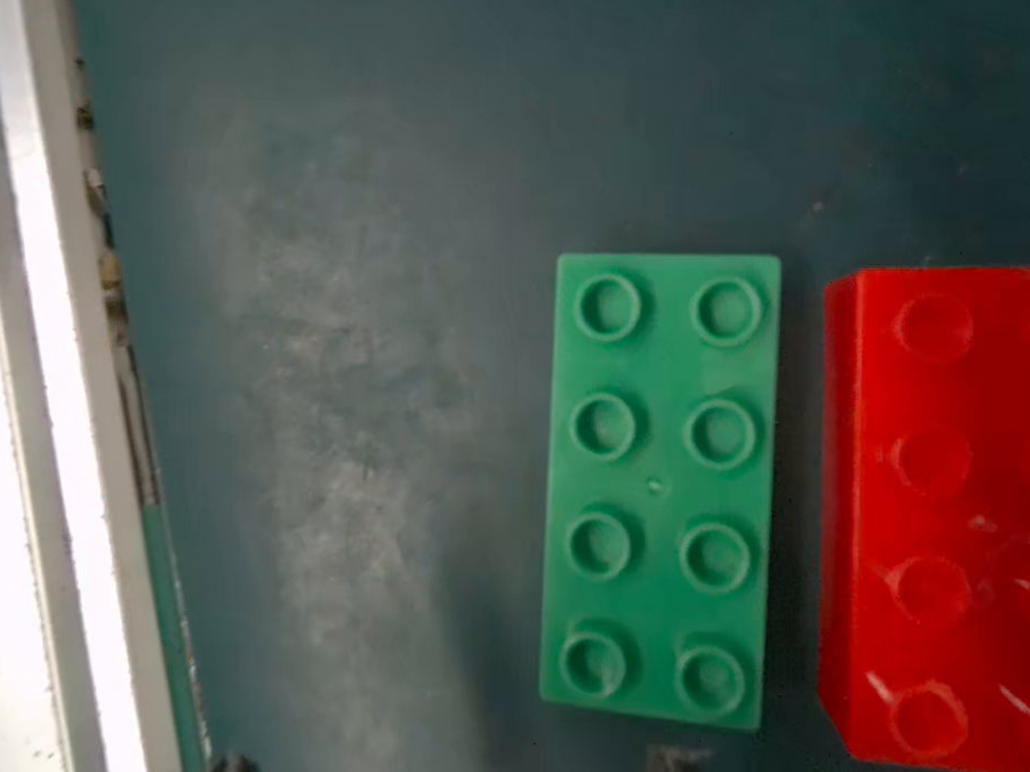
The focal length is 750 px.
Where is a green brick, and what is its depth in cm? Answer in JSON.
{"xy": [660, 488], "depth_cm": 11.0}
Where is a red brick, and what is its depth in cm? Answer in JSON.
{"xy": [975, 521], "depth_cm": 9.6}
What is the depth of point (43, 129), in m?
0.160
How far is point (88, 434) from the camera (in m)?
0.156
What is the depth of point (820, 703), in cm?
12.5
